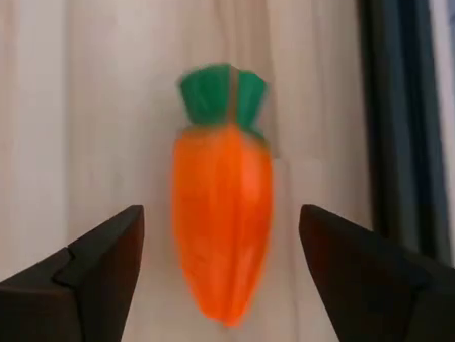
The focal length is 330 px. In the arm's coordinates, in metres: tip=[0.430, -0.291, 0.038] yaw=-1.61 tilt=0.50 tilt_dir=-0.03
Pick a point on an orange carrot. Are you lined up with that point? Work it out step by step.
Orange carrot: at (222, 225)
Where the gripper would land: (228, 217)
Offset right in the image ≈ -0.002 m
Offset up in the image ≈ -0.003 m
Image right, in the arm's axes = (cos(yaw), sin(yaw)) = (cos(-1.61), sin(-1.61)) = (-0.039, -0.999)
Image up, in the arm's axes = (-sin(yaw), cos(yaw)) = (0.999, -0.039)
Move = offset right × image right + offset up × image up = -0.002 × (-0.039, -0.999) + (-0.003) × (0.999, -0.039) = (-0.003, 0.002) m
New position = tip + move = (0.430, -0.291) + (-0.003, 0.002) = (0.427, -0.289) m
Distance to move = √((-0.003)² + 0.002²) = 0.004 m
Lined up (within 0.02 m)? 0.004 < 0.02, so yes
